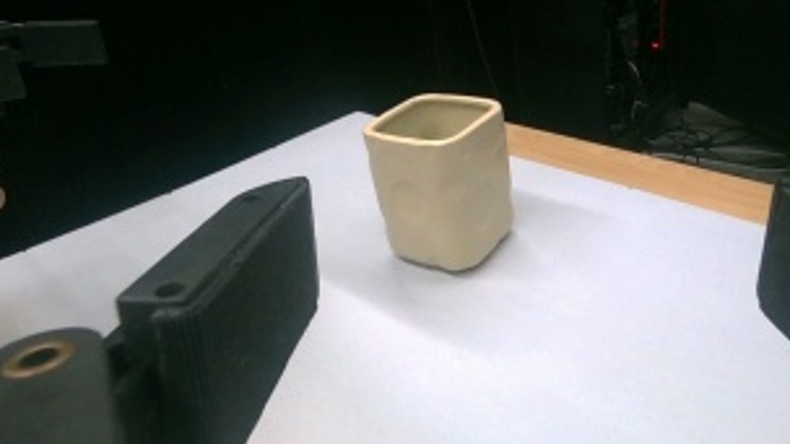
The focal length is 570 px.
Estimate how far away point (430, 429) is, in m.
0.295
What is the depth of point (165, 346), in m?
0.063
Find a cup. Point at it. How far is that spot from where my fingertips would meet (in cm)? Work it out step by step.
Where the fingertips would meet: pixel (520, 204), depth ≈ 11.2 cm
Cup: pixel (440, 180), depth ≈ 36.9 cm
Forward = object depth − fingertip depth = 36.9 − 11.2 = 25.7 cm
Right of the fingertips ≈ -3.2 cm
Down from the fingertips ≈ 0.0 cm
Straight-line distance = √(forward² + right² + down²) = √(25.7² + (-3.2)² + 0.0²) = 25.9 cm
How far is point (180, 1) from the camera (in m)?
1.000
